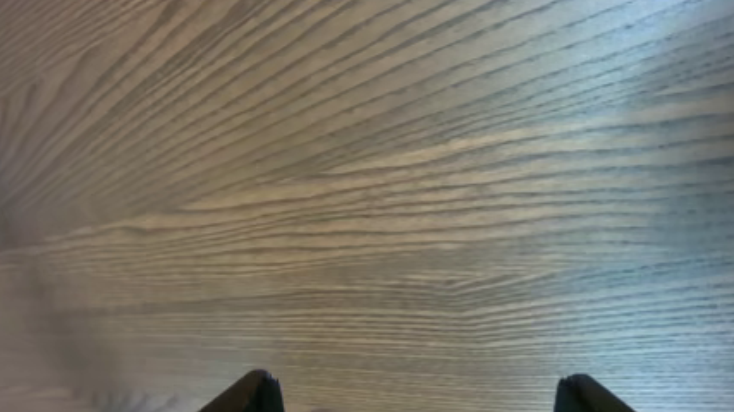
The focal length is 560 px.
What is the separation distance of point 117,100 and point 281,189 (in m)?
0.14

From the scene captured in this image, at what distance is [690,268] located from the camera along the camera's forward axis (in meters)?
0.23

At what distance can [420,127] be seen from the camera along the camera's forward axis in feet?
0.90

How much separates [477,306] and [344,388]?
5.17 inches

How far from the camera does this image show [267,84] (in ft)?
1.04

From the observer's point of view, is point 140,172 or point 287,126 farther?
point 140,172

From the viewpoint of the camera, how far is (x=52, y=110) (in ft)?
1.46

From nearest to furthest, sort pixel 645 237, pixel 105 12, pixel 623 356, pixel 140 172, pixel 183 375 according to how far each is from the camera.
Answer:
pixel 645 237 → pixel 623 356 → pixel 105 12 → pixel 140 172 → pixel 183 375

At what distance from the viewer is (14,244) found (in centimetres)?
56.9

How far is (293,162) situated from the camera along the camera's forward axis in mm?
328

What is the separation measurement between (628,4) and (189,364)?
420 millimetres

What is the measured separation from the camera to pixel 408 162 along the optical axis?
0.28 metres

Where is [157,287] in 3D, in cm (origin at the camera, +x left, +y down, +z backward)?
(16.5, 6.4, -45.8)

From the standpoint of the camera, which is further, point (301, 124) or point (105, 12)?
point (105, 12)

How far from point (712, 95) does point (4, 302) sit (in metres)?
0.69

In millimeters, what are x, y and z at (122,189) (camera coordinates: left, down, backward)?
(181, -12, -433)

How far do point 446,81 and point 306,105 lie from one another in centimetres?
8.5

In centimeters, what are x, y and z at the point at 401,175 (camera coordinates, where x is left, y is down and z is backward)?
(-1.9, -1.6, -29.0)

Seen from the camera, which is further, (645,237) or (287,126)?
(287,126)

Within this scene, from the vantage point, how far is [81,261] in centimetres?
50.8

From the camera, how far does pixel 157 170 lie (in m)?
0.40

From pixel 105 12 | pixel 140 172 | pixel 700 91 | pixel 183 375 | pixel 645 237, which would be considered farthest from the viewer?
pixel 183 375

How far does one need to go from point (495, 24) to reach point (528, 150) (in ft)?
0.19
